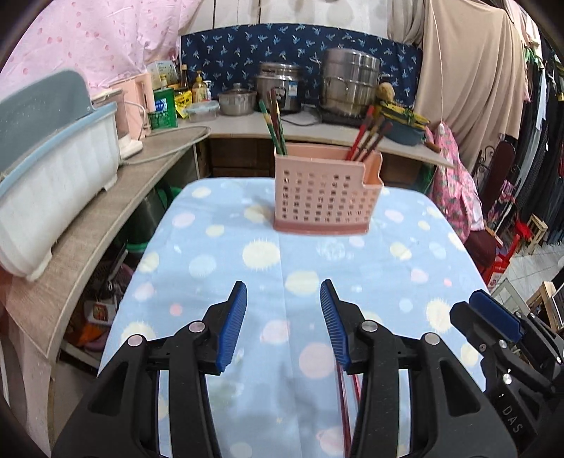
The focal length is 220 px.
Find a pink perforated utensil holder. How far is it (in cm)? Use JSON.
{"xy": [326, 194], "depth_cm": 34.4}
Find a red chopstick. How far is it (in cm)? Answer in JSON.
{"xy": [369, 118], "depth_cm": 30.7}
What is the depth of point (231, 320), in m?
0.088
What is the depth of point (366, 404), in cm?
4.1
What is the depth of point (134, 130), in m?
0.551
